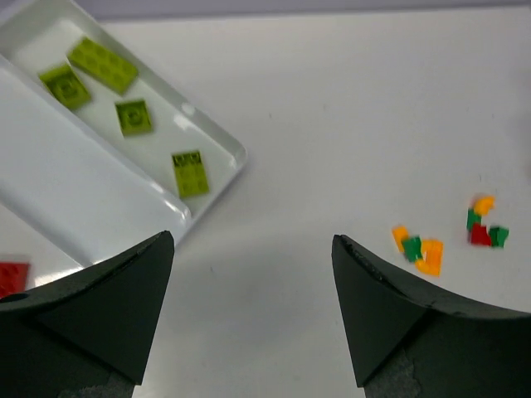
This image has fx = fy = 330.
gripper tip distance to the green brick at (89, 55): 320 mm
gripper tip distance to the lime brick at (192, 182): 217 mm
